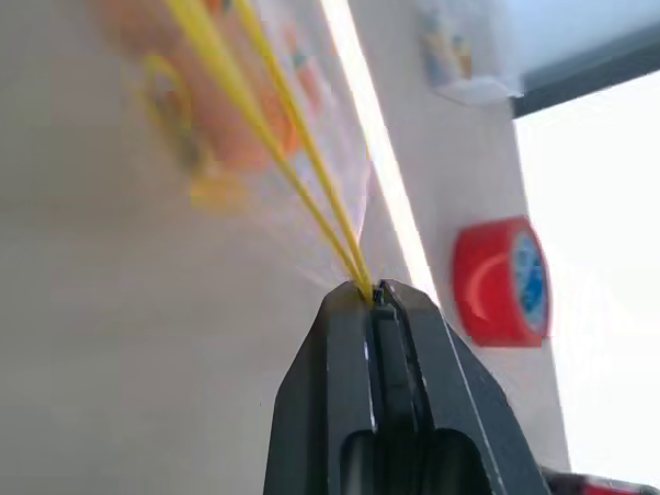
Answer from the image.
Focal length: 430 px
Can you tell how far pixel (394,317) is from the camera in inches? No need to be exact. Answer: 3
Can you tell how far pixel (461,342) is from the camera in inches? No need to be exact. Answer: 3
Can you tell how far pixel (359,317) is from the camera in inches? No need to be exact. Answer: 3
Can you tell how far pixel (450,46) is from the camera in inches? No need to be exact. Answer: 14
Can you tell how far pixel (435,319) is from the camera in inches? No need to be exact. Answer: 3
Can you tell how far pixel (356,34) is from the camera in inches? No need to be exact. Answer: 11
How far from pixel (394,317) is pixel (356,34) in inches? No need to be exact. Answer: 10
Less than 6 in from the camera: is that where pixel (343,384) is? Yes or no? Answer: Yes
